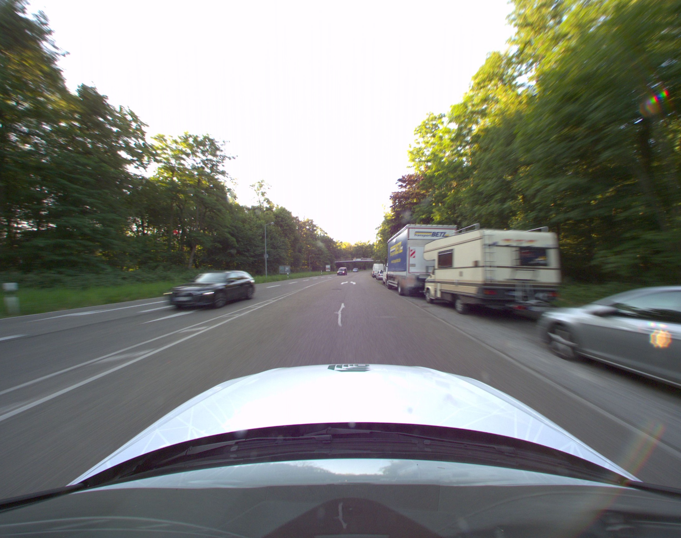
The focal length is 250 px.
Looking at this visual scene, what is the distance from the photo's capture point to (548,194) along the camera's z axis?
10.5m

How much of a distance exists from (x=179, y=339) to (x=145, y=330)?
5.21 ft

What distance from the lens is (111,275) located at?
18901 mm

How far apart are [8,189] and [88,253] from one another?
218 inches

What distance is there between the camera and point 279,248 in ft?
162

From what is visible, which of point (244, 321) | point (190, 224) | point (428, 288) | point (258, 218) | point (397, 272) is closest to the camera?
point (244, 321)

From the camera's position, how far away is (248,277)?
13193 millimetres

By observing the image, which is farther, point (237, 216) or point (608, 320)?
point (237, 216)

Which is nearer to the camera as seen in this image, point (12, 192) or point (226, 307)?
point (226, 307)

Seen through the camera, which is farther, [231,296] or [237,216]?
[237,216]

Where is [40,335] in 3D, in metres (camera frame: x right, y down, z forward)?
(-7.01, 1.54, 5.85)

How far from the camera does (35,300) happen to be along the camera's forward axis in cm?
930

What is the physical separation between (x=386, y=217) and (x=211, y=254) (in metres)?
29.8

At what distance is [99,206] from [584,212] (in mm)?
29000

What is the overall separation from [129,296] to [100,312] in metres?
4.33

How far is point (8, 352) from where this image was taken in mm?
4612

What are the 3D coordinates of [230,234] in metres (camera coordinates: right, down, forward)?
(-16.16, -4.57, 35.87)

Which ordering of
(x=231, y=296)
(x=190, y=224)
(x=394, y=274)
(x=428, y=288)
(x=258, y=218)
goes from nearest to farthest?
1. (x=231, y=296)
2. (x=428, y=288)
3. (x=394, y=274)
4. (x=190, y=224)
5. (x=258, y=218)

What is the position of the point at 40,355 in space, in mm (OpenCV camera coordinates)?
(-5400, 1531, 4518)

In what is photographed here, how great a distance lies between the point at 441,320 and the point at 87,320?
1052cm

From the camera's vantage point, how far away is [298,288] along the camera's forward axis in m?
19.6

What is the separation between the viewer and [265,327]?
21.3 feet

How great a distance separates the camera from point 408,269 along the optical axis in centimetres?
1341
